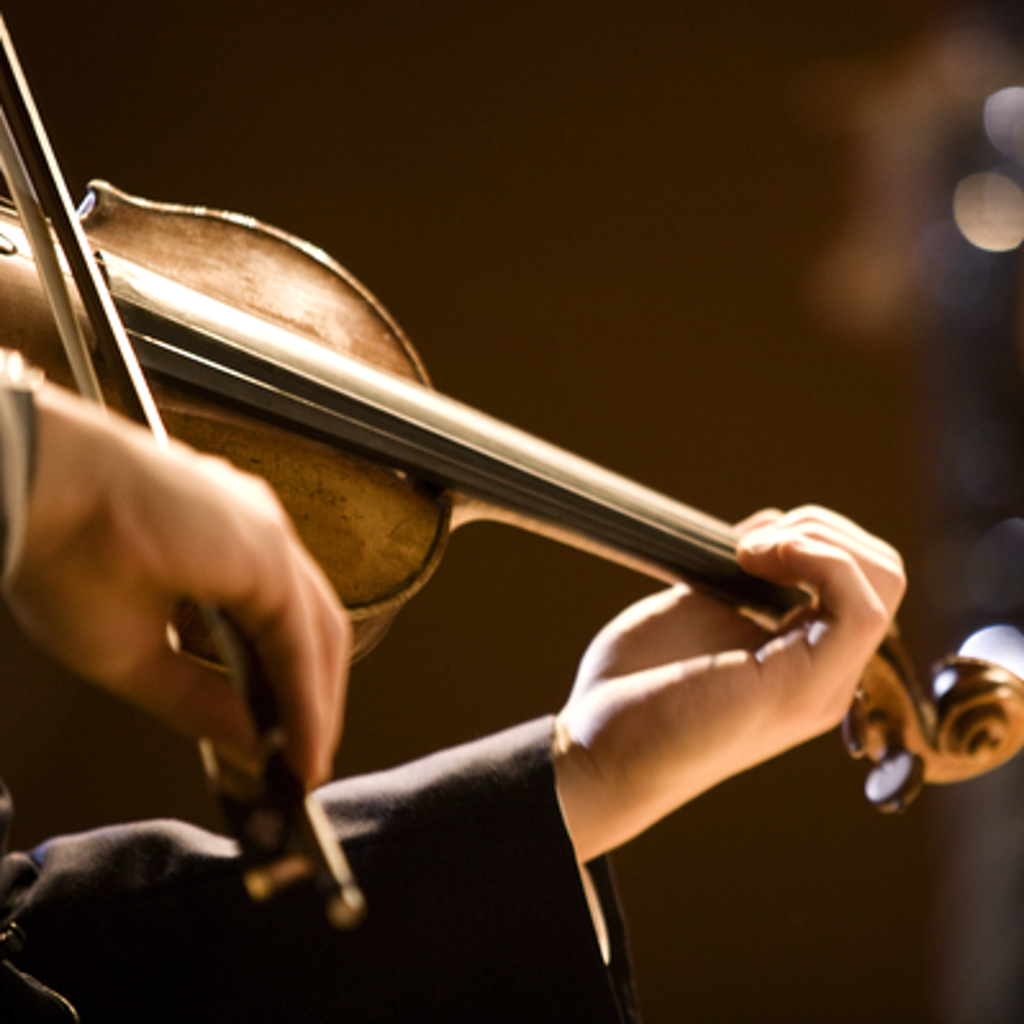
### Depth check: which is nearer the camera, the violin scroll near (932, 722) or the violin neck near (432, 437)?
violin neck

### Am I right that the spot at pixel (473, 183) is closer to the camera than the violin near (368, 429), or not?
Nope

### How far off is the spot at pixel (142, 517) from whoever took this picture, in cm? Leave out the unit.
28

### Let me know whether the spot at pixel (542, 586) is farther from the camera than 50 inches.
Nope

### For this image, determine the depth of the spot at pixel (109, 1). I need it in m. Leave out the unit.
0.57

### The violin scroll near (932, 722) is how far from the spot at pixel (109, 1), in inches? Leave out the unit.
17

